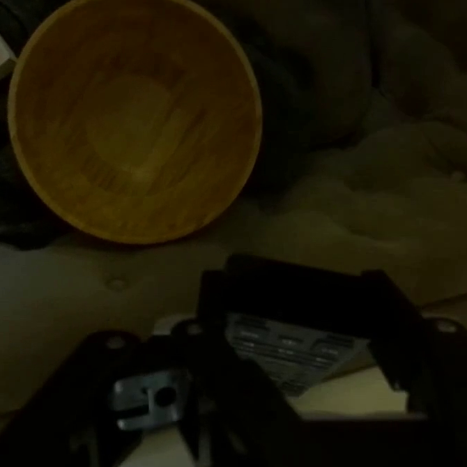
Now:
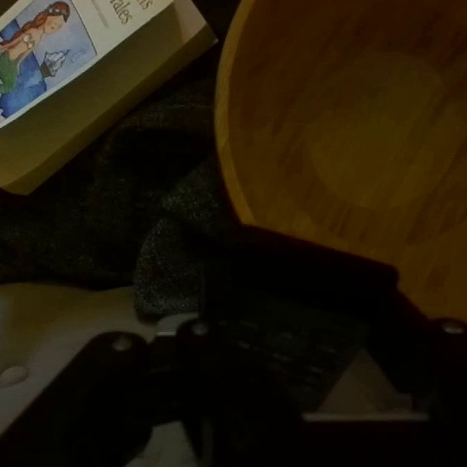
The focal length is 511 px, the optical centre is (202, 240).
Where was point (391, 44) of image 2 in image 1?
[137, 70]
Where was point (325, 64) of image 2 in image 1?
[96, 81]
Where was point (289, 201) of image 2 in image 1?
[72, 166]
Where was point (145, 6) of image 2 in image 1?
out of view
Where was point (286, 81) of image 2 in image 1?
[69, 91]
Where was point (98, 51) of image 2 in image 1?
out of view
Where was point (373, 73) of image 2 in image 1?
[127, 88]
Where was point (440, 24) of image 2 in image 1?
[164, 61]
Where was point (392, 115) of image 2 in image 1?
[141, 114]
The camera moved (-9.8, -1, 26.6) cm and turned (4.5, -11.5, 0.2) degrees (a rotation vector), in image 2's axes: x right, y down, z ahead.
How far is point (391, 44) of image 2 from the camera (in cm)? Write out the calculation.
Same point in image 1: (137, 70)
Lens distortion: small
Without the rotation = (137, 70) rotated by (-4.5, 11.5, -0.2) degrees = (240, 114)
Parallax in x = 240 - 391 = -151 px
Pixels from centre = 240 - 202 = 38 px
Depth = (focal length * move right - pixels from centre * move ahead) / parallax = (511 * (-9.8) - 38 * 26.6) / (-151) = (-5007.8 - 1010.8) / (-151) = -6018.6 / (-151) = 39.9 cm
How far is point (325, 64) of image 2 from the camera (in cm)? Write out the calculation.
Same point in image 1: (96, 81)
Lens distortion: small
Without the rotation = (96, 81) rotated by (-4.5, 11.5, -0.2) degrees = (201, 127)
Parallax in x = 201 - 325 = -124 px
Pixels from centre = 201 - 202 = -1 px
Depth = (focal length * move right - pixels from centre * move ahead) / parallax = (511 * (-9.8) - (-1) * 26.6) / (-124) = (-5007.8 - (-26.6)) / (-124) = -4981.2 / (-124) = 40.2 cm
